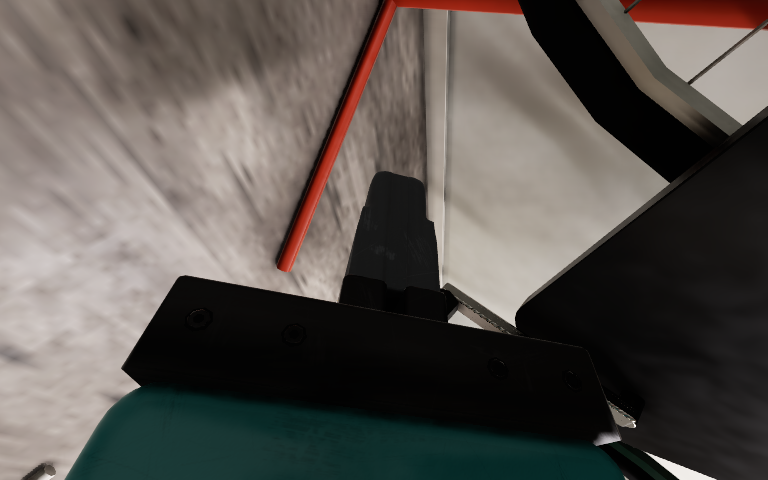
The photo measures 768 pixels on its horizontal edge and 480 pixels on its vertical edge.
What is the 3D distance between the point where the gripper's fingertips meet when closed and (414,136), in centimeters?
82.2

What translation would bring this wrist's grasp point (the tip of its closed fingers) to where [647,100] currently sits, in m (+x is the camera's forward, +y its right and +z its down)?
(0.065, 0.164, -0.075)

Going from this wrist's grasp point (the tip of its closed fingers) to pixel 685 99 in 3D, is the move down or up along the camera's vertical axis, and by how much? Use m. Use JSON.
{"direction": "up", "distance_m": 0.071}

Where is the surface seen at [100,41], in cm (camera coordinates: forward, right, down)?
(37.5, -34.3, -24.0)

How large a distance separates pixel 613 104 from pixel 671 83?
2.9 centimetres

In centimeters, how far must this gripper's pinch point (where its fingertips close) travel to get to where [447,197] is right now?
95.3

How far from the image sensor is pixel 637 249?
0.18 metres

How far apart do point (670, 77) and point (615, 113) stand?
30mm

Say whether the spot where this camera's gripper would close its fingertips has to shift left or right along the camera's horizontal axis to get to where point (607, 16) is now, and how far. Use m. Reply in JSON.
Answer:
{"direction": "right", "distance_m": 0.133}

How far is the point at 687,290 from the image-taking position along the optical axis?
0.557 feet

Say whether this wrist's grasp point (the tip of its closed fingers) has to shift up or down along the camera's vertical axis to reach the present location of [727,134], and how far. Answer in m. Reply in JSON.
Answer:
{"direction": "up", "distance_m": 0.049}

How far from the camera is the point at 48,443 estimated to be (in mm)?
548

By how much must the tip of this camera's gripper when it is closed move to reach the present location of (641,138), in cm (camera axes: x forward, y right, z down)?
(7.2, 16.6, -5.4)

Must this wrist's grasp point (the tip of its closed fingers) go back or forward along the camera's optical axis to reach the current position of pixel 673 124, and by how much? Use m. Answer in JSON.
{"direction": "forward", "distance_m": 0.062}

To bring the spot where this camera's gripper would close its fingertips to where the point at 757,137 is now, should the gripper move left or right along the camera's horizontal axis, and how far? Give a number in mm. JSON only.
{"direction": "right", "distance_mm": 140}

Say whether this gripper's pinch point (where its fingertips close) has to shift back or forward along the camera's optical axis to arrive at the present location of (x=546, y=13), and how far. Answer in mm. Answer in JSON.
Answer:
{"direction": "forward", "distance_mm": 69}

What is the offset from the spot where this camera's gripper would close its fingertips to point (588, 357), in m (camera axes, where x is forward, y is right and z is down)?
(-0.057, 0.047, 0.041)

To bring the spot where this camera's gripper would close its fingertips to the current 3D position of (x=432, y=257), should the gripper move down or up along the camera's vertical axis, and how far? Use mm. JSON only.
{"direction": "down", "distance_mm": 18}

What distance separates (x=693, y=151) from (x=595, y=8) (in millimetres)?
106

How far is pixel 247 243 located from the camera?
2.149 feet
